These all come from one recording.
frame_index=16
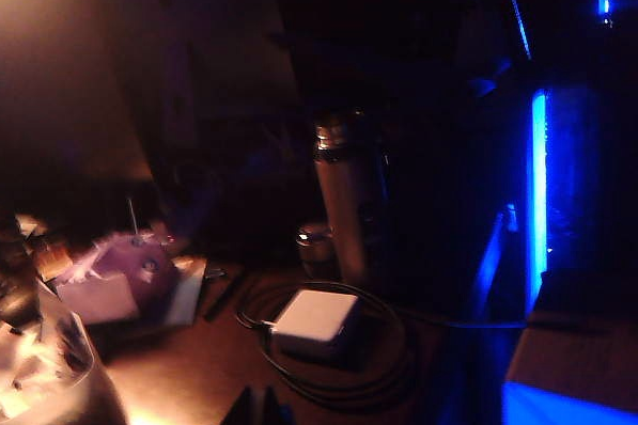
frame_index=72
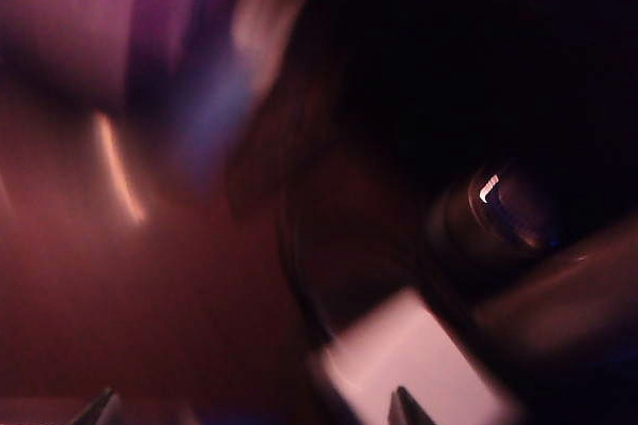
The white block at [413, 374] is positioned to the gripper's right.
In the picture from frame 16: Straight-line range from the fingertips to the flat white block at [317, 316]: 44.5 centimeters.
